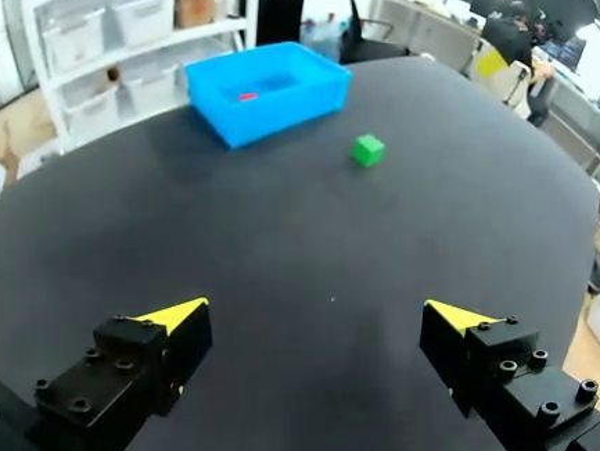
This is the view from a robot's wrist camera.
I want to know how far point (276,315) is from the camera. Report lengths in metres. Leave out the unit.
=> 0.264
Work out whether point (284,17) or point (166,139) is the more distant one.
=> point (284,17)
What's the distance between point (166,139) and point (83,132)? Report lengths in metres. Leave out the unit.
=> 1.245
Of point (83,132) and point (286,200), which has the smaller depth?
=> point (286,200)
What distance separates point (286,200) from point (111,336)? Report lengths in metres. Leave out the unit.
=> 0.281
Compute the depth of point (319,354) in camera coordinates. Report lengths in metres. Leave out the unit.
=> 0.245
